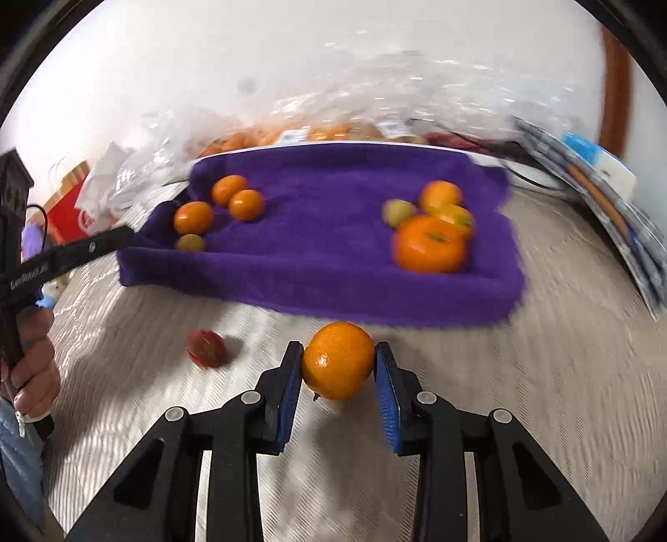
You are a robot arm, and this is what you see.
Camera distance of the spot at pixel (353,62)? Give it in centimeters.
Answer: 31.9 cm
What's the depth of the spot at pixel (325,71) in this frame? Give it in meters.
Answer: 0.337 m
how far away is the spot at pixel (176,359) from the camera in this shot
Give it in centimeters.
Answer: 14.9 cm
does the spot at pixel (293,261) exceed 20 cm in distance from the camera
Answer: No
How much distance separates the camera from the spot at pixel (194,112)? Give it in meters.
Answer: 0.299 m
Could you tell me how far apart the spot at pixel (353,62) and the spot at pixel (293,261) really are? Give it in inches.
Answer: 16.1 in
